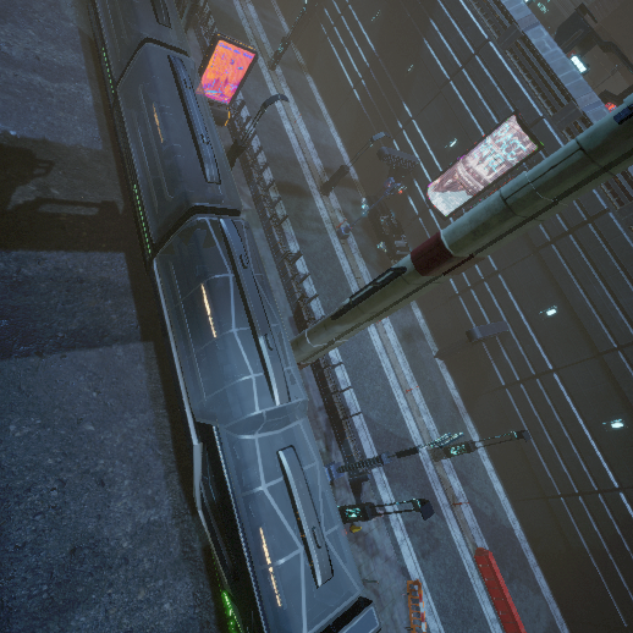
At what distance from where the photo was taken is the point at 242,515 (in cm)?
1100

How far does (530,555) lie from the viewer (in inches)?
886

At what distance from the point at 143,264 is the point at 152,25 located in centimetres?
1159

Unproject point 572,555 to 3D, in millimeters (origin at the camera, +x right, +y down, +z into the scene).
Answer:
(13463, 12417, 21233)

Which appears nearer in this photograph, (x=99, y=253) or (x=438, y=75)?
(x=99, y=253)

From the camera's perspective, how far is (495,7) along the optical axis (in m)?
21.0

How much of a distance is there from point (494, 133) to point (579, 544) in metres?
22.4

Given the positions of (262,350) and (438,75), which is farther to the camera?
(438,75)

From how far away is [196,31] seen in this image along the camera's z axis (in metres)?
25.1

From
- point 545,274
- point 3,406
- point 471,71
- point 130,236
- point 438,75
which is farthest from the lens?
point 438,75

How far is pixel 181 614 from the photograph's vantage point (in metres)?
13.3

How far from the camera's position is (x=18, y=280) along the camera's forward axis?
47.2 ft

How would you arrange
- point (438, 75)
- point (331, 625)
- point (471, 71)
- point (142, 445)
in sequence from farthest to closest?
1. point (438, 75)
2. point (471, 71)
3. point (142, 445)
4. point (331, 625)

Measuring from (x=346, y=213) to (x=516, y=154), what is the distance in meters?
10.8

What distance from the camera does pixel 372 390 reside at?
68.1ft

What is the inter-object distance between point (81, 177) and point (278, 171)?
10931 mm

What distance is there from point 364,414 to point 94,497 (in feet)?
38.1

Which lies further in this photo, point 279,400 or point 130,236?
point 130,236

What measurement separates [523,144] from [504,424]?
15.9 m

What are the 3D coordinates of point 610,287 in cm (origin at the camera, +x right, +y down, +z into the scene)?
(1407, -143, 1831)

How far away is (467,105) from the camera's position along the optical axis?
22629 mm

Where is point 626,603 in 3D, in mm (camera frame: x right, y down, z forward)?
(14844, 13592, 19474)

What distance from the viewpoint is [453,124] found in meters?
23.4
